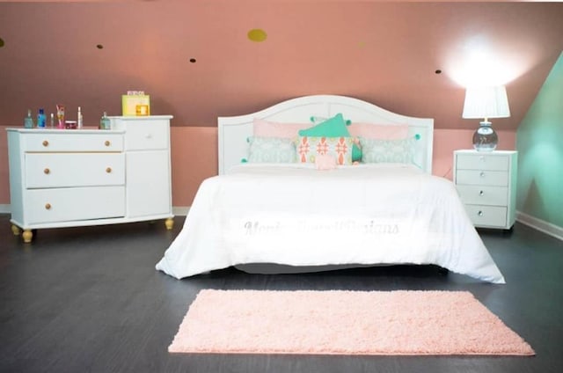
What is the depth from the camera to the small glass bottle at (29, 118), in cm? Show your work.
Opposite edges: (29, 109), (29, 128)
Real size across the view ~ 15.1 cm
Size in the image = 128 - 109 = 19 px
Focal length ~ 550 px
Distance from the camera = focal length * real size / size in the image = 550 * 15.1 / 19 = 437.1 cm
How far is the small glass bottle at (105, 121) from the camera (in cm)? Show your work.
Opposite edges: (105, 112), (104, 129)
Real size across the view ~ 14.7 cm
Size in the image = sqrt((105 - 104)**2 + (129 - 112)**2) = 17 px
Distance from the camera = focal length * real size / size in the image = 550 * 14.7 / 17 = 475.6 cm
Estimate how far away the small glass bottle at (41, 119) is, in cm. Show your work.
Opposite edges: (41, 108), (41, 128)
Real size across the view ~ 15.7 cm
Size in the image = 128 - 108 = 20 px
Distance from the camera = focal length * real size / size in the image = 550 * 15.7 / 20 = 431.8 cm
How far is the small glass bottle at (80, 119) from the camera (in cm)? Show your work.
Opposite edges: (80, 106), (79, 128)
Real size across the view ~ 18.6 cm
Size in the image = sqrt((80 - 79)**2 + (128 - 106)**2) = 22 px
Distance from the camera = focal length * real size / size in the image = 550 * 18.6 / 22 = 465.0 cm
